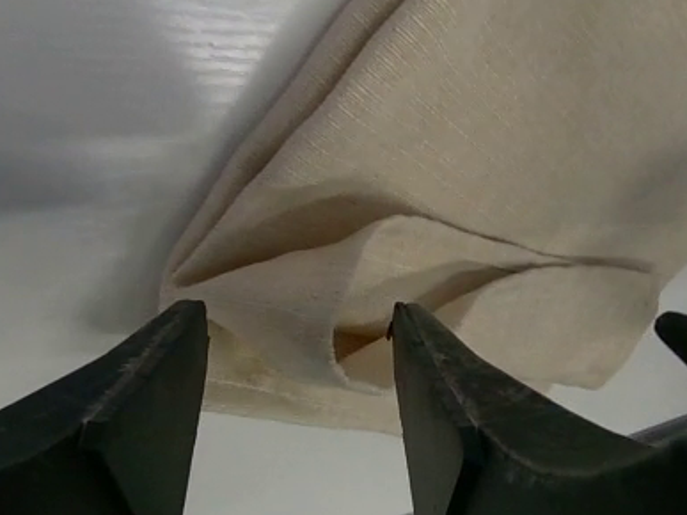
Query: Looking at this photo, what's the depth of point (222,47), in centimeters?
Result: Around 15.7 centimeters
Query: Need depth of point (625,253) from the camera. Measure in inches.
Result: Around 11.7 inches
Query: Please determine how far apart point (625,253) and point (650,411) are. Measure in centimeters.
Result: Around 18.8 centimeters
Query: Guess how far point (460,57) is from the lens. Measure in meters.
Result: Around 0.190 meters
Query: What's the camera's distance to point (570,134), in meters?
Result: Around 0.231 meters
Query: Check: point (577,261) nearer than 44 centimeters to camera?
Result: Yes
